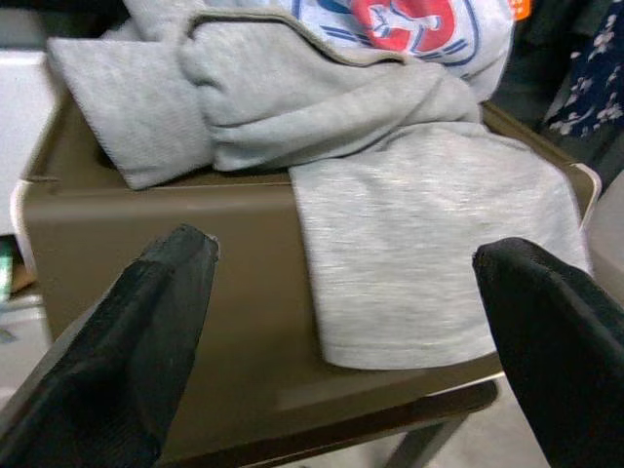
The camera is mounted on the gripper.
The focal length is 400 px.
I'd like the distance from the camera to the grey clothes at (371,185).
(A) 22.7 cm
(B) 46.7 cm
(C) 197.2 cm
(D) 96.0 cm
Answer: (A) 22.7 cm
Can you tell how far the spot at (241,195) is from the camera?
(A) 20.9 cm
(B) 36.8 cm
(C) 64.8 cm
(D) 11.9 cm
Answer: (A) 20.9 cm
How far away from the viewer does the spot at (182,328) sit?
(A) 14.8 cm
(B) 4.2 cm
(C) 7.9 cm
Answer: (C) 7.9 cm
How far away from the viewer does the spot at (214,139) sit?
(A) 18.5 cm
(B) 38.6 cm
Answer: (A) 18.5 cm
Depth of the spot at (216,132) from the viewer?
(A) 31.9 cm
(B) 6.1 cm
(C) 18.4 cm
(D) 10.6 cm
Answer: (C) 18.4 cm
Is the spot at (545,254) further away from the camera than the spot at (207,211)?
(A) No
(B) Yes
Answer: (A) No
